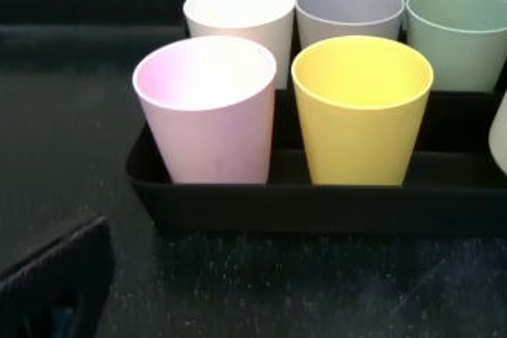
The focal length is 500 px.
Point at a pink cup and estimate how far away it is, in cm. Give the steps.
Location: (202, 79)
Edges: (204, 37), (204, 182)
Span in the image = 182 − 37 = 145 px
True span ≈ 8.0 cm
Distance = focal length × true span / span in the image = 500 × 8.0 / 145 = 27.6 cm
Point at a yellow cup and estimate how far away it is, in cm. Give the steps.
Location: (362, 76)
Edges: (362, 36), (362, 182)
Span in the image = 182 − 36 = 146 px
True span ≈ 8.3 cm
Distance = focal length × true span / span in the image = 500 × 8.3 / 146 = 28.4 cm
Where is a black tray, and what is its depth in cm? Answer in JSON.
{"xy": [455, 199], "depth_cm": 25.7}
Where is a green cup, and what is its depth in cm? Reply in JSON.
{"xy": [449, 10], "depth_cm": 35.8}
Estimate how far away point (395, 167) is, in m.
0.268
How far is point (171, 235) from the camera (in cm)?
28.5
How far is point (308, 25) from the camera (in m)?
0.317
